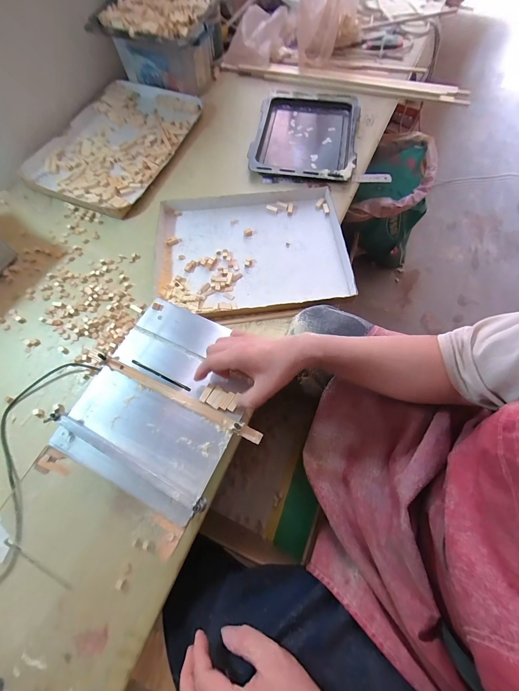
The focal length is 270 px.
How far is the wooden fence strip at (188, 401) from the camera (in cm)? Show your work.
Edges: (104, 358), (261, 441)
Real size: about 25.4 cm
Apparent size = sqrt((261 - 104)^2 + (441 - 358)^2) = 178 px
Distance from the camera = focal length * real size / apparent size = 270 * 25.4 / 178 = 38.5 cm
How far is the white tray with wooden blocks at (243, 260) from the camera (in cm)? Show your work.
Edges: (154, 270), (348, 253)
Real size: about 42.3 cm
Apparent size = sqrt((348 - 154)^2 + (270 - 253)^2) = 195 px
Distance from the camera = focal length * real size / apparent size = 270 * 42.3 / 195 = 58.6 cm
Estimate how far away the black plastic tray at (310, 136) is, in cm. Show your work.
Edges: (248, 155), (356, 155)
Real size: about 30.1 cm
Apparent size = 356 - 248 = 108 px
Distance from the camera = focal length * real size / apparent size = 270 * 30.1 / 108 = 75.2 cm
